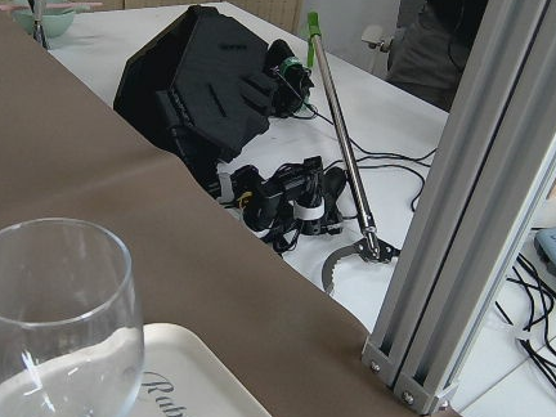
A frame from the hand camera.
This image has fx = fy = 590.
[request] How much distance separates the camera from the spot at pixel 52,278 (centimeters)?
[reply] 25.7
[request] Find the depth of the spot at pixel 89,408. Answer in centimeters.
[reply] 24.1
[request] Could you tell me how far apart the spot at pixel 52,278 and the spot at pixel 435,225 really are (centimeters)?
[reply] 23.7
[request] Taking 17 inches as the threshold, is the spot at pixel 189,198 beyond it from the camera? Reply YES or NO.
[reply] YES.
